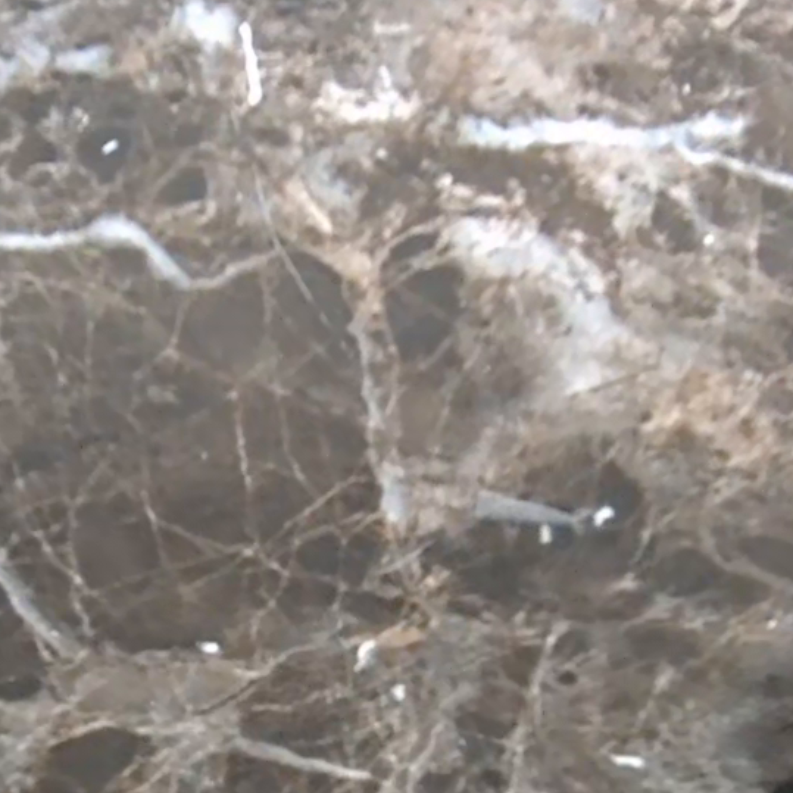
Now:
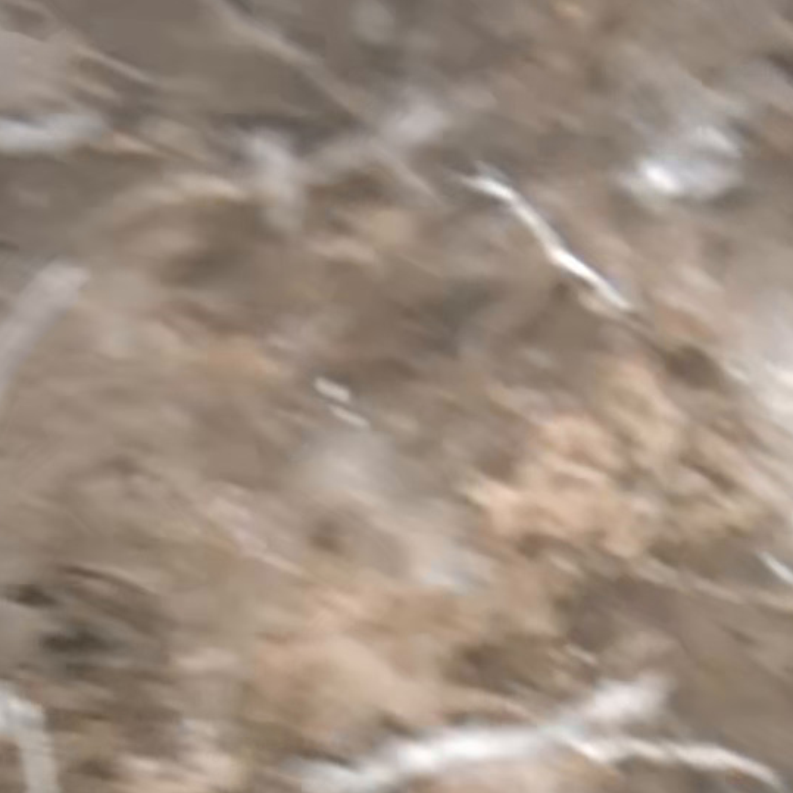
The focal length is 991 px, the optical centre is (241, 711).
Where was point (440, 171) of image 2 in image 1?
out of view
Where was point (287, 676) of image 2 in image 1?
[457, 53]
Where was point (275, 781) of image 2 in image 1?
[440, 123]
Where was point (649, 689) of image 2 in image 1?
[737, 124]
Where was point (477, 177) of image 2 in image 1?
out of view
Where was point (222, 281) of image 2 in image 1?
out of view
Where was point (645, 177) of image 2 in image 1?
out of view
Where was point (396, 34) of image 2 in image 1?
out of view
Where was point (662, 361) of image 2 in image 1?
out of view
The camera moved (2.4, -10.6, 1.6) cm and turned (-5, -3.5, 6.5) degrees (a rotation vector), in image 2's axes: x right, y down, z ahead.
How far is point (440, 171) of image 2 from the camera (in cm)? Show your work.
Match in image 1: out of view, so can't triangulate
Depth by eye ≈ 13.4 cm
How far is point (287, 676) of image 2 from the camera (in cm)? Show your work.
Match in image 1: (457, 53)
Lens distortion: small, but non-square pixels can throw off triangulation
Depth by eye ≈ 12.4 cm
